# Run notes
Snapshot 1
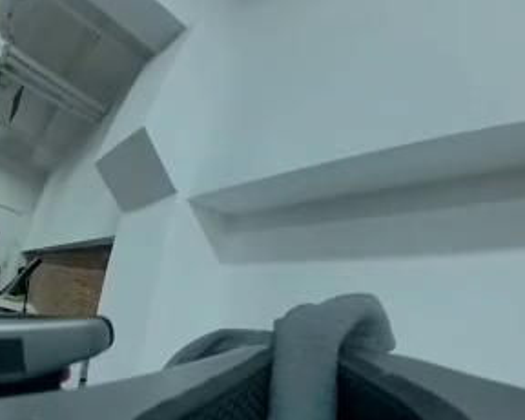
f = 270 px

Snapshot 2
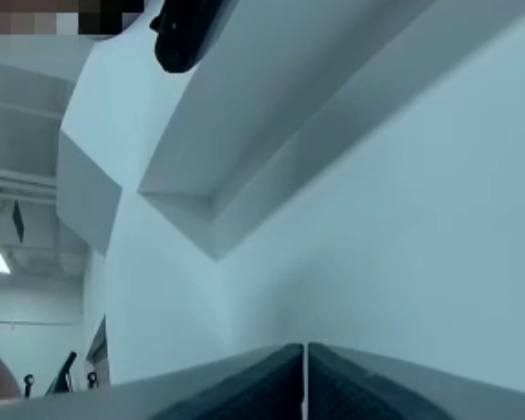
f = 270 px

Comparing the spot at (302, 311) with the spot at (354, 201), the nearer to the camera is the spot at (354, 201).
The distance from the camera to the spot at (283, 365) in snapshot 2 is 9.1 centimetres.
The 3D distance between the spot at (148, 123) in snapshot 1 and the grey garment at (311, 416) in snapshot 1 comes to 75.0 centimetres.
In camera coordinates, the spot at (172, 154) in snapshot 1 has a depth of 73.2 centimetres.
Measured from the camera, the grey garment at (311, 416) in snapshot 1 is 7.8 centimetres away.
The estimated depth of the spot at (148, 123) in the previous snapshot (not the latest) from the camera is 69.3 centimetres.
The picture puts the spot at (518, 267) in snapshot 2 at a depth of 14.5 centimetres.
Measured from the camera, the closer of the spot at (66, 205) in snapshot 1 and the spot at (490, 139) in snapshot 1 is the spot at (490, 139) in snapshot 1.
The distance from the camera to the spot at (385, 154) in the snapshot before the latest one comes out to 41.6 centimetres.
